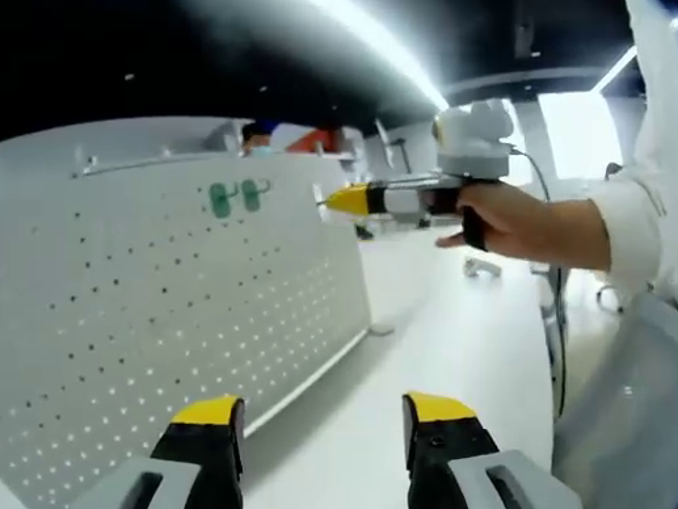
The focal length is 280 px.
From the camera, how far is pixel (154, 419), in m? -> Maybe 0.22 m.
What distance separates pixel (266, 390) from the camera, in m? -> Somewhere near 0.36 m.
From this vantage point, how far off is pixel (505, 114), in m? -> Somewhere near 0.19 m.
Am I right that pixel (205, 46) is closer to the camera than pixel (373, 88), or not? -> yes
